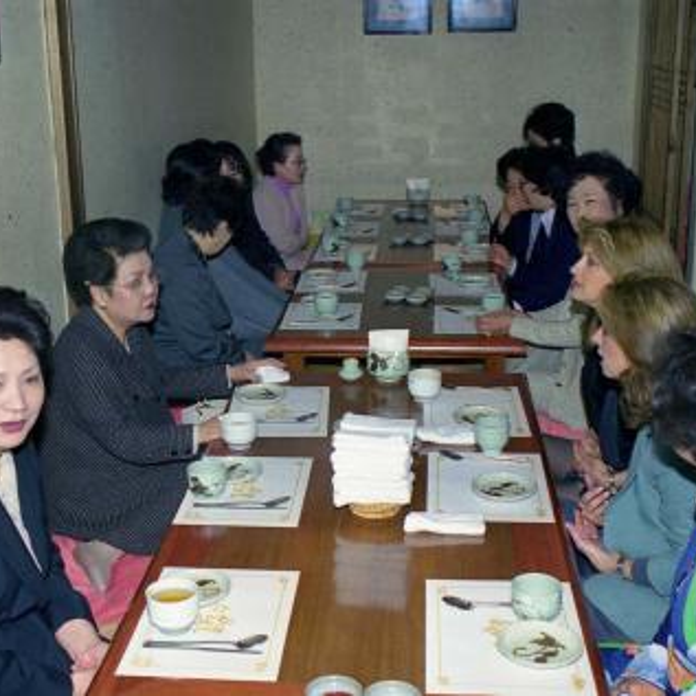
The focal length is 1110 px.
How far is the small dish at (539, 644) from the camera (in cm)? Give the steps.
Endpoints: (495, 642), (583, 651)
Physical size ≈ 13.9 cm
Size in pixels = sqrt((583 - 495)^2 + (651 - 642)^2) = 88 px
Distance = focal length * physical size / size in pixels = 1110 * 13.9 / 88 = 175.3 cm
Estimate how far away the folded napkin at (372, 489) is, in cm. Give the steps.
Endpoints: (332, 491), (412, 491)
Physical size ≈ 16.0 cm
Size in pixels = 412 - 332 = 80 px
Distance = focal length * physical size / size in pixels = 1110 * 16.0 / 80 = 222.0 cm
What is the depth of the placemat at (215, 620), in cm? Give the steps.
Endpoints: (116, 674), (299, 572)
Physical size ≈ 34.6 cm
Size in pixels = sqrt((299 - 116)^2 + (674 - 572)^2) = 210 px
Distance = focal length * physical size / size in pixels = 1110 * 34.6 / 210 = 182.9 cm
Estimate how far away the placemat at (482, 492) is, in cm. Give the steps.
Endpoints: (425, 489), (549, 488)
Physical size ≈ 26.5 cm
Size in pixels = sqrt((549 - 425)^2 + (489 - 488)^2) = 124 px
Distance = focal length * physical size / size in pixels = 1110 * 26.5 / 124 = 237.2 cm
